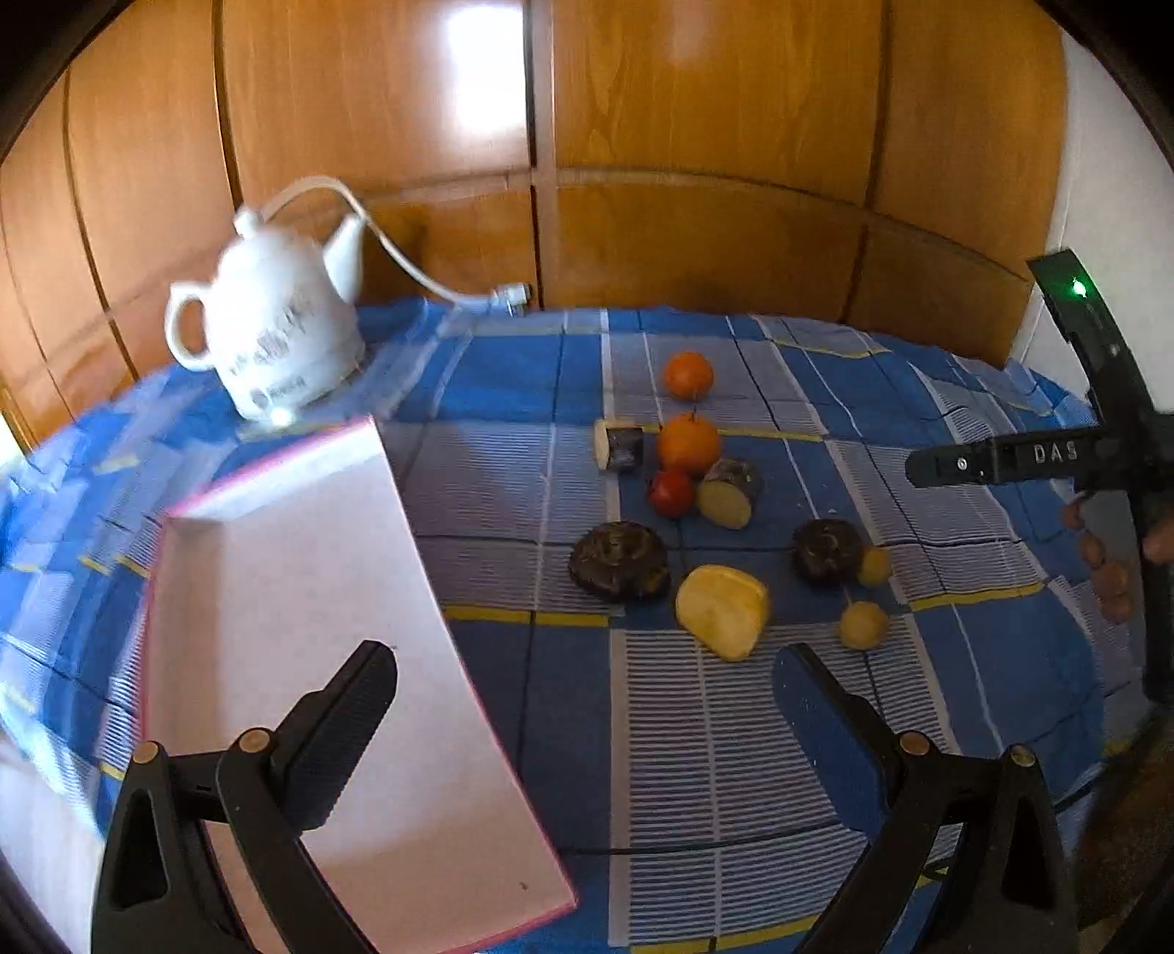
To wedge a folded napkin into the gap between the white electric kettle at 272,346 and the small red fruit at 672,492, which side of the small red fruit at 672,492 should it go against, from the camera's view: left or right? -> left
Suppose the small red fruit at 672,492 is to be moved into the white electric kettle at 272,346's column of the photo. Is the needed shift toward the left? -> yes
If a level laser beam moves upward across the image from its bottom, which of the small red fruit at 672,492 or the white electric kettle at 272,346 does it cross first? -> the small red fruit
